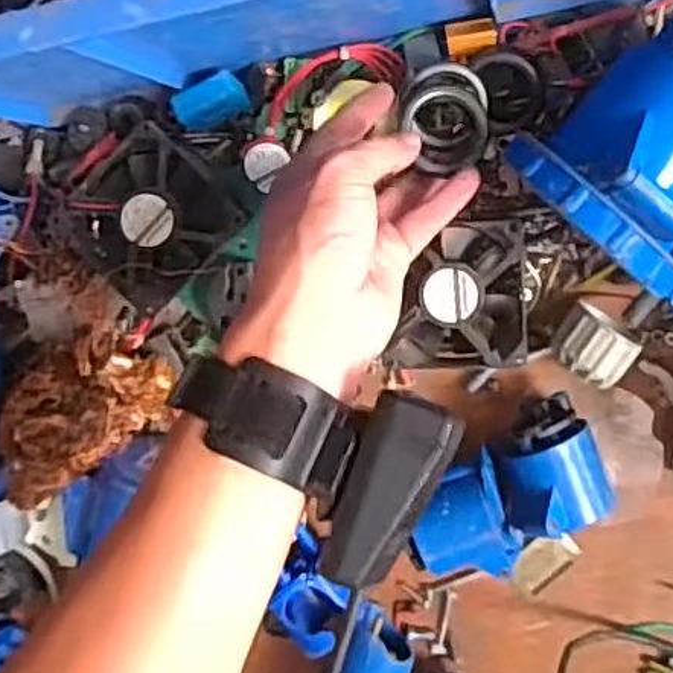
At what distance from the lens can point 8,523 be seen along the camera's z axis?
0.515 m

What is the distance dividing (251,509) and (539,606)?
25.2 cm

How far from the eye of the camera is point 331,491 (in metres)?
0.339

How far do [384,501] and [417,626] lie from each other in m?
0.230

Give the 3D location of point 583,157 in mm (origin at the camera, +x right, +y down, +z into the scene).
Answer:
(114, -82, 378)

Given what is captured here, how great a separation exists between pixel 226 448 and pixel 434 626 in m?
0.260

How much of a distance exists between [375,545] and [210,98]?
25.8 cm

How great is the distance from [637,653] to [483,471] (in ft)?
0.473

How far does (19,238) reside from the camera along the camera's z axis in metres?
0.506

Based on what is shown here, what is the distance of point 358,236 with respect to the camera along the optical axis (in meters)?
0.352

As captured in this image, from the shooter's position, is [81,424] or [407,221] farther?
[81,424]

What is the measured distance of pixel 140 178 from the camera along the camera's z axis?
49.0 cm

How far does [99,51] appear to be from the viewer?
0.411 meters

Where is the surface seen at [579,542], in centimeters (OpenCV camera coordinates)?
(13.9, 11.1, 51.0)

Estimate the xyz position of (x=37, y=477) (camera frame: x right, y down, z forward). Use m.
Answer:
(-0.146, 0.064, 0.470)

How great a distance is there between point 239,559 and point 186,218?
0.690ft

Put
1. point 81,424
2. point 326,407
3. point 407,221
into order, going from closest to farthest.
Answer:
point 326,407 → point 407,221 → point 81,424

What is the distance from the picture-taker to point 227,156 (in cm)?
48.9

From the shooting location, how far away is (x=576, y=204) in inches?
14.56

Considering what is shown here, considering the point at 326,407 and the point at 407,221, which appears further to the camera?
the point at 407,221

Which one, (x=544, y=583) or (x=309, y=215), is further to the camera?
(x=544, y=583)

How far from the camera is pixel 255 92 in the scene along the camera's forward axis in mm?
484

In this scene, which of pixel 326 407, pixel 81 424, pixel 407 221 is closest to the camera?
pixel 326 407
